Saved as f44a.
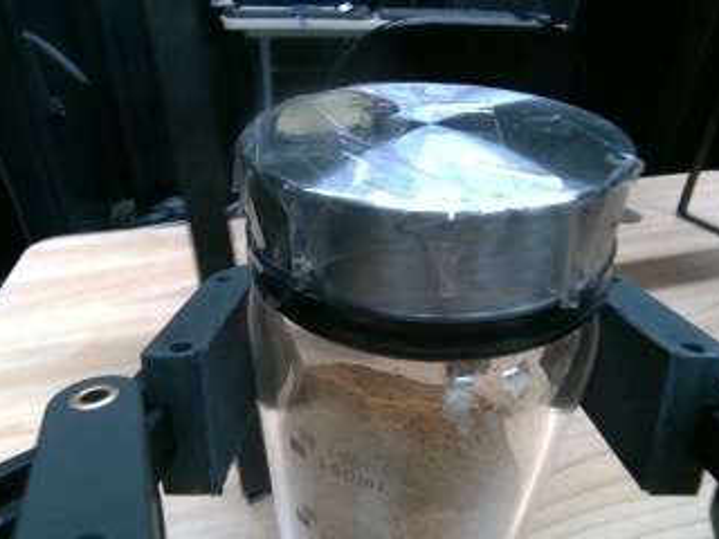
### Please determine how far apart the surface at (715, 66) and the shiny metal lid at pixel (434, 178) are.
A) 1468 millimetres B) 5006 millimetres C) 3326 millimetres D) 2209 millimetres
A

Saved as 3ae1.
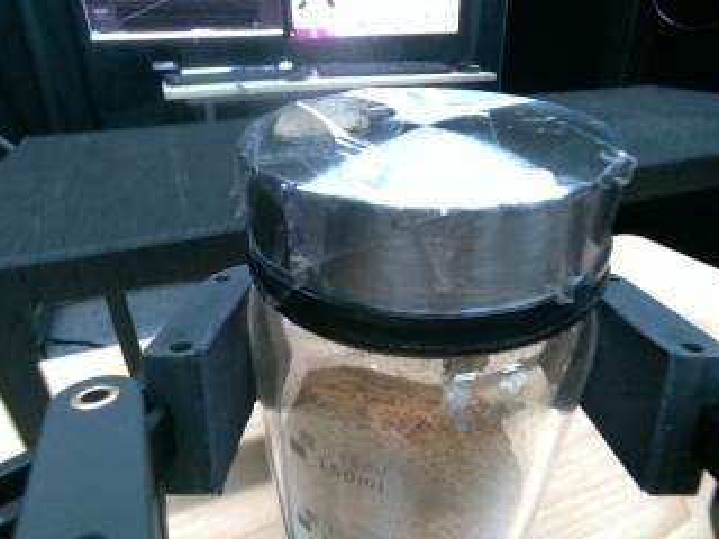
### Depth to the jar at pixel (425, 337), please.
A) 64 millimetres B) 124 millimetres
A

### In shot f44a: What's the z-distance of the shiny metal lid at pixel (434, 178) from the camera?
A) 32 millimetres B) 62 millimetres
B

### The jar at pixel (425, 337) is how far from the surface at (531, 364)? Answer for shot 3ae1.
18 millimetres

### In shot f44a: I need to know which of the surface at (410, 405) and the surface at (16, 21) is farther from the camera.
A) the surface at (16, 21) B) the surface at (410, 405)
A

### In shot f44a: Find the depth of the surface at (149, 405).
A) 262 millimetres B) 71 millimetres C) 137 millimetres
B

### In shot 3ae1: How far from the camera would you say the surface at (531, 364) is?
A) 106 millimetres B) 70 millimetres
B

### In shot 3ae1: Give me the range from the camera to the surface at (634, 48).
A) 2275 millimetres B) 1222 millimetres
B

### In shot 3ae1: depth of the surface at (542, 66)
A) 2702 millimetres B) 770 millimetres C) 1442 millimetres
C

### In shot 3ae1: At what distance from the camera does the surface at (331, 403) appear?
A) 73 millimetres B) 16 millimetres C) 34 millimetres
A

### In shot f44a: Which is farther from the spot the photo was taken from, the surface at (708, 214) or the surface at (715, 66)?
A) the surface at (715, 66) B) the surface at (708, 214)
A

